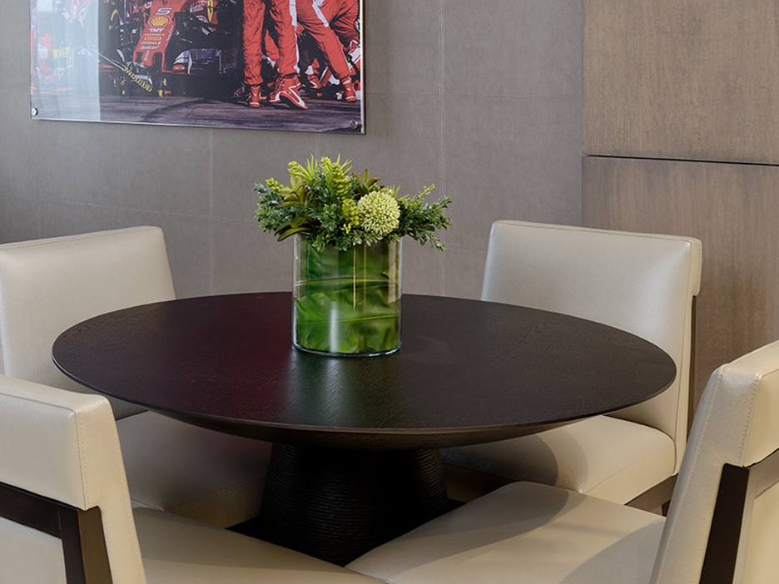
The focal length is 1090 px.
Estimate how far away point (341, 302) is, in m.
1.98
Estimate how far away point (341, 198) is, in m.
1.94
